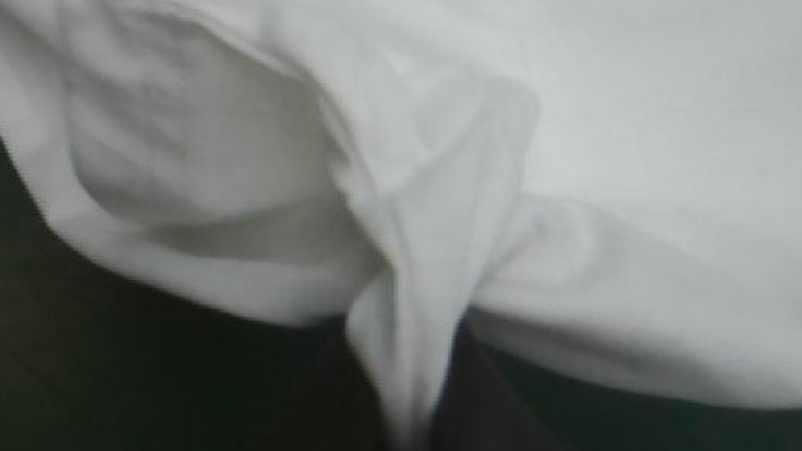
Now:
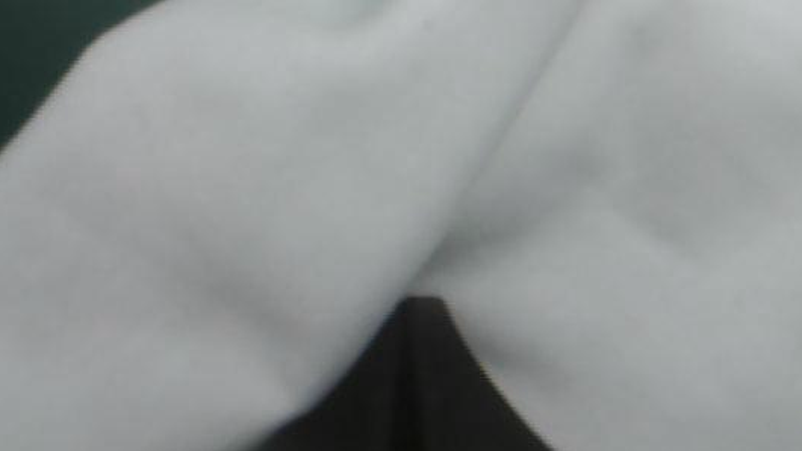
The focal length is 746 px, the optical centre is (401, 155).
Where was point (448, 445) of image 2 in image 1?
on the gripper
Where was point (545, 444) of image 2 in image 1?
on the gripper
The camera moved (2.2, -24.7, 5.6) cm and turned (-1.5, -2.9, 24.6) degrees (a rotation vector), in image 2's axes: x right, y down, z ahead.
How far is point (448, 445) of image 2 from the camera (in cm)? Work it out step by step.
In image 1: it moves with the camera, so can't triangulate
Estimated depth ≈ 7.6 cm
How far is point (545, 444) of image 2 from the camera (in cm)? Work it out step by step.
In image 1: it moves with the camera, so can't triangulate
Estimated depth ≈ 7.7 cm
